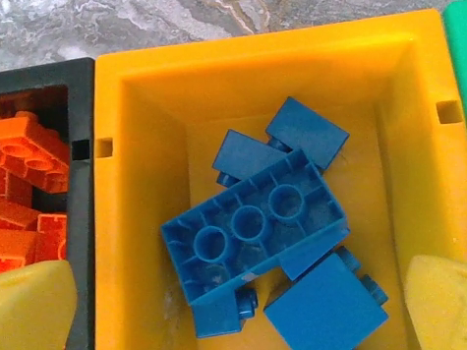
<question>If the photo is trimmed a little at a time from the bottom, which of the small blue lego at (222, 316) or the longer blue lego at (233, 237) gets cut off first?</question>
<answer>The small blue lego</answer>
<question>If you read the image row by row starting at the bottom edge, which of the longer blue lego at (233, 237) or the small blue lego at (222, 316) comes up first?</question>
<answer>The small blue lego</answer>
